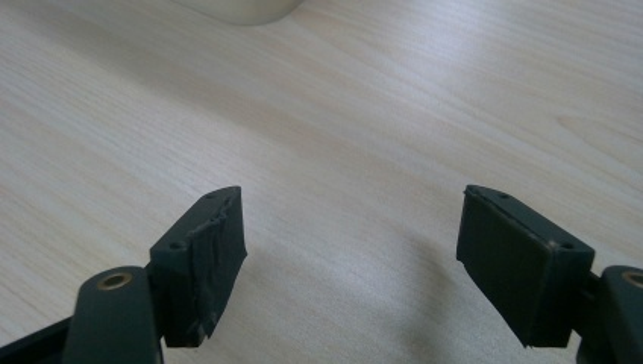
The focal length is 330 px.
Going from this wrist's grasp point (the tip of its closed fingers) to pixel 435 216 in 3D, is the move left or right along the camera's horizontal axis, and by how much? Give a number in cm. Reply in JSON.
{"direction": "right", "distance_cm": 3.6}

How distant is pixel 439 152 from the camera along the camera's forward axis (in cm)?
14.1

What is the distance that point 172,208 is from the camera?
124 millimetres

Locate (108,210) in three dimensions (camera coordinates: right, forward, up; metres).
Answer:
(-0.079, 0.123, -0.011)

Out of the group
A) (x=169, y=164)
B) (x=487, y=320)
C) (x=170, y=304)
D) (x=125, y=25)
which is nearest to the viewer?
(x=170, y=304)

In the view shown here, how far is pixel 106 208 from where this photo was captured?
0.403 feet

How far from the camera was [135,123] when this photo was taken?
0.141m

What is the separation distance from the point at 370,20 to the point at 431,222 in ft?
0.389

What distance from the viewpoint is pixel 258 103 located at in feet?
0.490

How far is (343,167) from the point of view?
0.136 meters

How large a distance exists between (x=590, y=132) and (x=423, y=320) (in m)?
0.120

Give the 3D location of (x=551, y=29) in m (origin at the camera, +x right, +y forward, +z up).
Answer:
(0.130, 0.184, 0.086)

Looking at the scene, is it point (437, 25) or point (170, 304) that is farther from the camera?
point (437, 25)

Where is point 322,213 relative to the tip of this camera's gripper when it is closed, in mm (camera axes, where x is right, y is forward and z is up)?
(-8, 13, -5)

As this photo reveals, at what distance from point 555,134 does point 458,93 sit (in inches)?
1.83

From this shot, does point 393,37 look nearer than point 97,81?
No

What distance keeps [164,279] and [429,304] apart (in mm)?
87

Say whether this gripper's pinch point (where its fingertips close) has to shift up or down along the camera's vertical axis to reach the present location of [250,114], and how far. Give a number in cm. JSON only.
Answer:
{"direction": "up", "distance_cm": 3.6}

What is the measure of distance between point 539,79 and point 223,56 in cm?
15.8

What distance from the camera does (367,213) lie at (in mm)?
127

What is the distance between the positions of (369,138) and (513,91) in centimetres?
7.9

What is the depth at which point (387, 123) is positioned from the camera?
147 millimetres

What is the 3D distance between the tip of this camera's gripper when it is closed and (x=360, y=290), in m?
0.031

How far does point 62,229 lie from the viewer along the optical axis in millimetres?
118

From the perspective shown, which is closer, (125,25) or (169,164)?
(169,164)

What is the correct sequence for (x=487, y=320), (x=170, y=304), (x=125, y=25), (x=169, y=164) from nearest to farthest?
(x=170, y=304), (x=487, y=320), (x=169, y=164), (x=125, y=25)

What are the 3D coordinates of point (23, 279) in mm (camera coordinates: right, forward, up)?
(-99, 109, -33)
